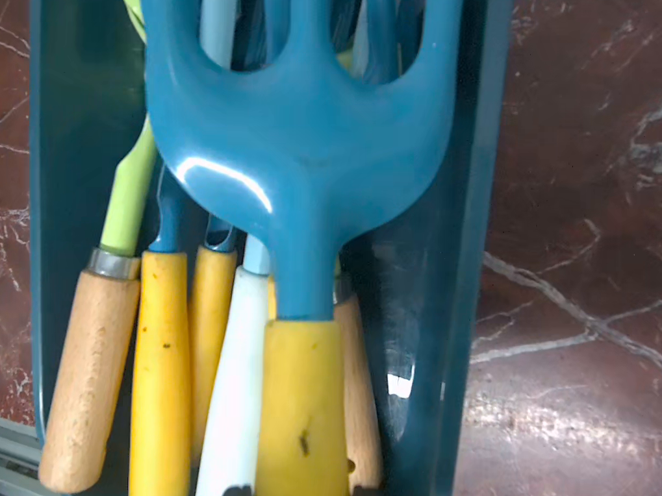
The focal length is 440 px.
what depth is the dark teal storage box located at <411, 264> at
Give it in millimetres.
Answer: 183 millimetres
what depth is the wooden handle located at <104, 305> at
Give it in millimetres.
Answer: 166 millimetres
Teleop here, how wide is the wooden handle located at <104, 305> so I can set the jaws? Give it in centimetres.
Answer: 2.3 centimetres
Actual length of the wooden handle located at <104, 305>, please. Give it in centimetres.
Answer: 7.9 centimetres
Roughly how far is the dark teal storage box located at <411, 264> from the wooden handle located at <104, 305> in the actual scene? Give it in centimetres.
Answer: 12.3 centimetres
